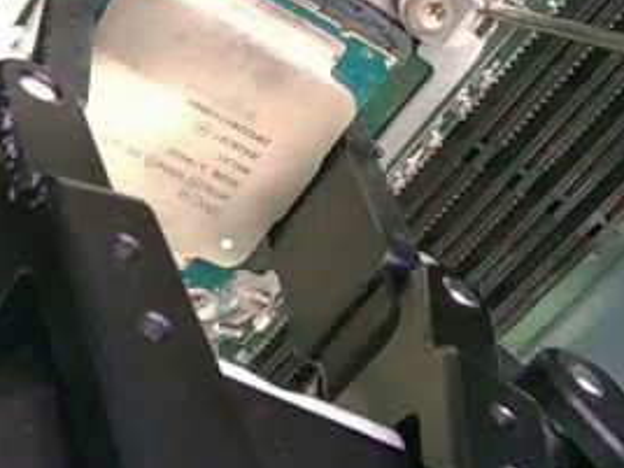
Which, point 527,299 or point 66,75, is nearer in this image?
point 66,75

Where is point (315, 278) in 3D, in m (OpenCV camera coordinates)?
(0.000, 0.007, 0.143)

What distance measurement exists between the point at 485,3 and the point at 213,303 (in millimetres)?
76

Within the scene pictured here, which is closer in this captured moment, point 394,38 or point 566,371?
point 566,371

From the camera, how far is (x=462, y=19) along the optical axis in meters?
0.162

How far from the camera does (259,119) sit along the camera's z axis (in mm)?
145

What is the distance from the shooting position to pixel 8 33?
15.0cm

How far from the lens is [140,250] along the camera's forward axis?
0.283ft

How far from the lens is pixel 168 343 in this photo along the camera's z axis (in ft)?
0.253

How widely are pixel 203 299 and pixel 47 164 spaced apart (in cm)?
9.4

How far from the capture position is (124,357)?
0.237 ft

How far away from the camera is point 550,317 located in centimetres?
20.4

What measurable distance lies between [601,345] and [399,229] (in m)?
0.077

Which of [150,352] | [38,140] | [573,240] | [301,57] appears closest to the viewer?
[150,352]

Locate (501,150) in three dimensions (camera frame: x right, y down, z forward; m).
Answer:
(0.035, -0.016, 0.180)

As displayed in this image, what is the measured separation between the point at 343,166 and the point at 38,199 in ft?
0.226

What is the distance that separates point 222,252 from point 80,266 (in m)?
0.079

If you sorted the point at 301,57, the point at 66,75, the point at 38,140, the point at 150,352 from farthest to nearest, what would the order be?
1. the point at 301,57
2. the point at 66,75
3. the point at 38,140
4. the point at 150,352

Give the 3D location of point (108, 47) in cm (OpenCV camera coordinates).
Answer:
(-3.0, -2.8, 13.5)

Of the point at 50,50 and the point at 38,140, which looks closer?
the point at 38,140

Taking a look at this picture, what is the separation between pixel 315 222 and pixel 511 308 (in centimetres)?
6.7

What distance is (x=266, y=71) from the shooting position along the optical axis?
0.462ft

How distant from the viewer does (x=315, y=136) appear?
14.8 centimetres
